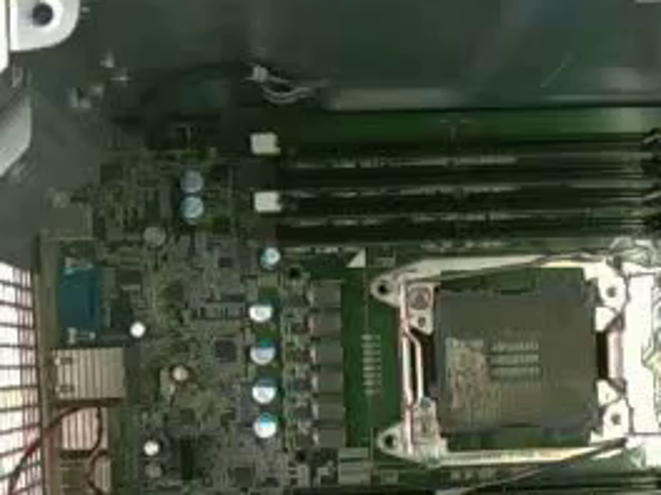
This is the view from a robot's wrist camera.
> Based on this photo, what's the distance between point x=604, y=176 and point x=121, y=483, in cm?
My estimate is 20.6 cm.
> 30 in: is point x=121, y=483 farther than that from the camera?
no
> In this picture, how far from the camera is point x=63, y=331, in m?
Point x=63, y=331 sits about 0.342 m away.
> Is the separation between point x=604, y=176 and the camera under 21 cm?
no
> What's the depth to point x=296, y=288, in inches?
Estimated at 14.1 in.
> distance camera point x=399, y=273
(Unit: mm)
It's 360 mm away.
